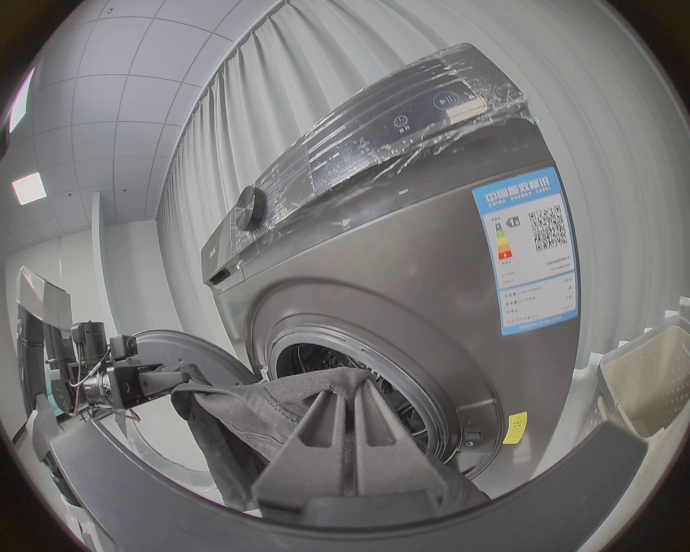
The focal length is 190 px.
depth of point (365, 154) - 131 mm
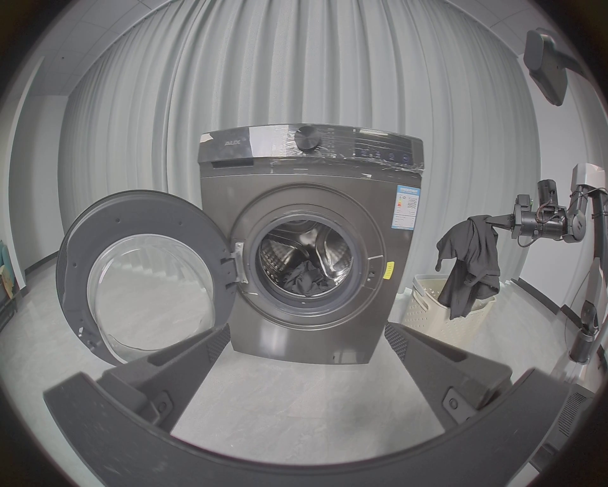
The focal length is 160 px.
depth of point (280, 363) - 602 mm
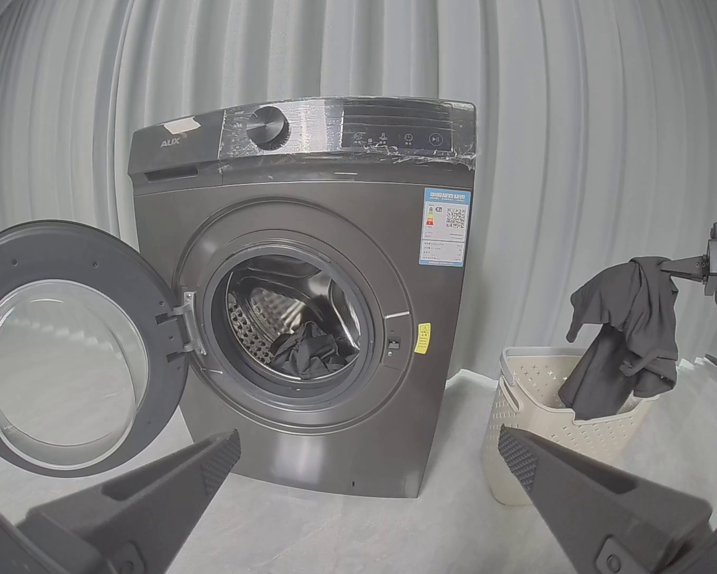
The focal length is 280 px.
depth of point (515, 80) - 749 mm
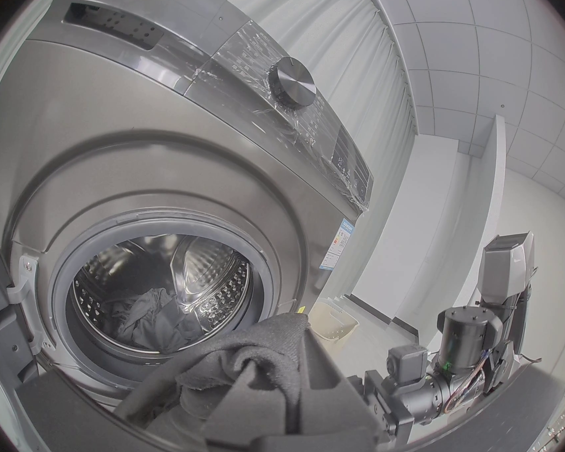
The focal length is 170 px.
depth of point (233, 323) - 325 mm
